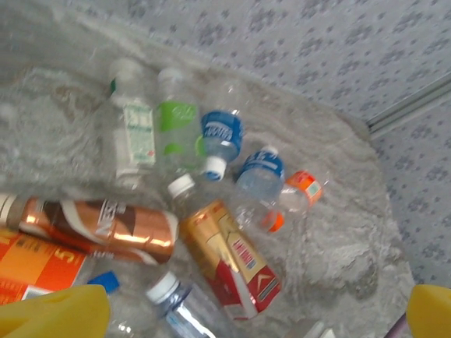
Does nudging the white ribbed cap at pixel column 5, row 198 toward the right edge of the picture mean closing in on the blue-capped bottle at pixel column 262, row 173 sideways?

yes

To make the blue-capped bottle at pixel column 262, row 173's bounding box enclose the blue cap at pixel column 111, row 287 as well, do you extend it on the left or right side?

left

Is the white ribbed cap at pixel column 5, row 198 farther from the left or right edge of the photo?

right

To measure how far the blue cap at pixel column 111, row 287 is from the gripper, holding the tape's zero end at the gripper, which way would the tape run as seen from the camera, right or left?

left

